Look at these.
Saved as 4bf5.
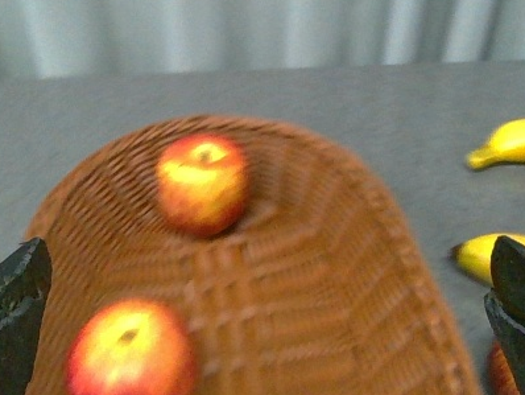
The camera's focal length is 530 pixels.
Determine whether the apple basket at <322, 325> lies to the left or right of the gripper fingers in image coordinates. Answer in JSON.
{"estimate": "right"}
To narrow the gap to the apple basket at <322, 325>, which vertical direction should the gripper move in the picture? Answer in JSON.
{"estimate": "down"}
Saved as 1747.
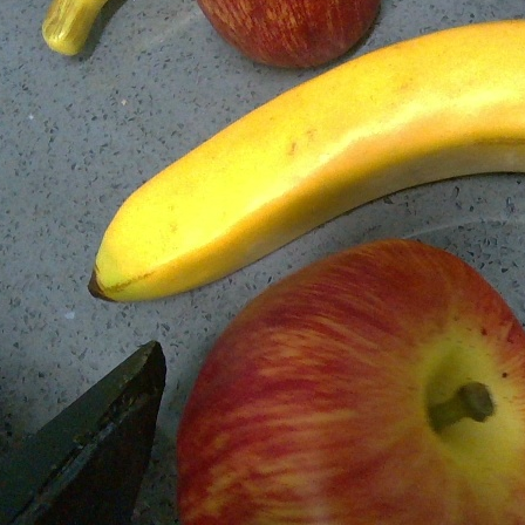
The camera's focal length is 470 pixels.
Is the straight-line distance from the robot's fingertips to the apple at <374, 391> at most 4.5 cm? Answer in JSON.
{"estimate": true}
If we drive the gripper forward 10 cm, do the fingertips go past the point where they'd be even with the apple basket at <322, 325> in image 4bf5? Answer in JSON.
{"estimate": false}
